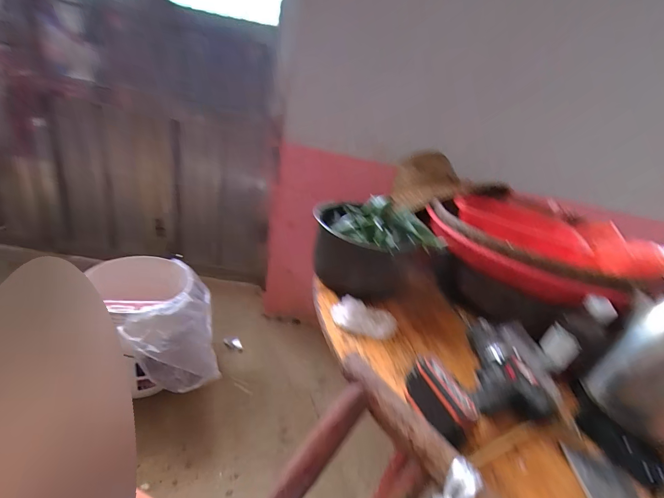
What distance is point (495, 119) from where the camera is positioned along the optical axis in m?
0.929

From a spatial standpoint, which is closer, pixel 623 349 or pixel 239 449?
pixel 623 349

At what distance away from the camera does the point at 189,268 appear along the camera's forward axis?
1.107 metres

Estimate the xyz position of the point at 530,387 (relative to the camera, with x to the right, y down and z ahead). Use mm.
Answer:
(287, 202, 466)

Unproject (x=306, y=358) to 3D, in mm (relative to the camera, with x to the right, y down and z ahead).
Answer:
(-122, 519, 1520)

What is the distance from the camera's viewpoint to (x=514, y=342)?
0.561 meters

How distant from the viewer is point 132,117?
1467 millimetres

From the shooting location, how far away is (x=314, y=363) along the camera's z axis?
150.9 cm

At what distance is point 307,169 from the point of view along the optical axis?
1.356 meters

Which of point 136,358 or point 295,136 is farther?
point 295,136

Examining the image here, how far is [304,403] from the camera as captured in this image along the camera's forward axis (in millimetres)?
1145

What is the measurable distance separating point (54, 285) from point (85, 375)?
487 mm

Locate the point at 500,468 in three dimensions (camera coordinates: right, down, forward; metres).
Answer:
(0.216, 0.281, 0.412)

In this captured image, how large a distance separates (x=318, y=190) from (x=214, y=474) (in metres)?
1.043

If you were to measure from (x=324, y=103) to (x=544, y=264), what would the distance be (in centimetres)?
121.6

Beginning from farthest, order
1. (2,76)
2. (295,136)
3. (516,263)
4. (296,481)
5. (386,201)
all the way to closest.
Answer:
(295,136), (2,76), (386,201), (516,263), (296,481)

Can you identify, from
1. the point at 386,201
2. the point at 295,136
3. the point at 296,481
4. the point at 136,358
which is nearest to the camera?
the point at 296,481

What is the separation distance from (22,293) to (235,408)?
3.141 ft

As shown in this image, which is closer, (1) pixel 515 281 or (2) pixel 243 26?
(1) pixel 515 281

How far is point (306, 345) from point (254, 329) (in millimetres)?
262

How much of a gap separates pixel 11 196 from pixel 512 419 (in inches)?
88.18

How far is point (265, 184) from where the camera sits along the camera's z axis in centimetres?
199.9

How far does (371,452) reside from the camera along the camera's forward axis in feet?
3.149
